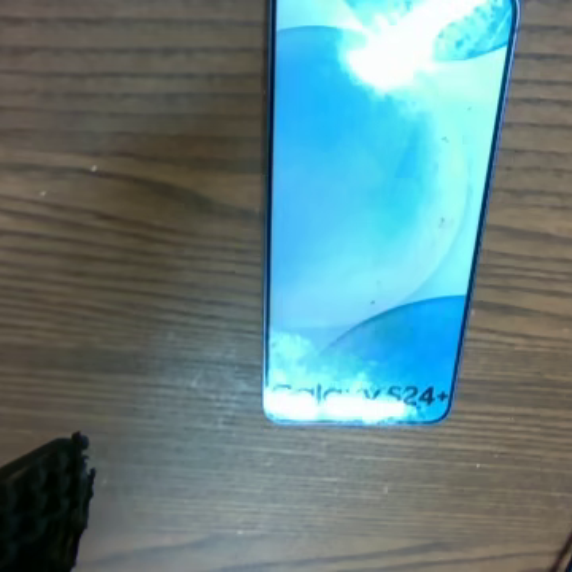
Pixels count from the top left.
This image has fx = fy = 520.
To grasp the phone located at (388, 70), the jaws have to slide right.
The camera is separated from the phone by 16 cm.
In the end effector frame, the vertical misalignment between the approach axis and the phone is 6 cm up.
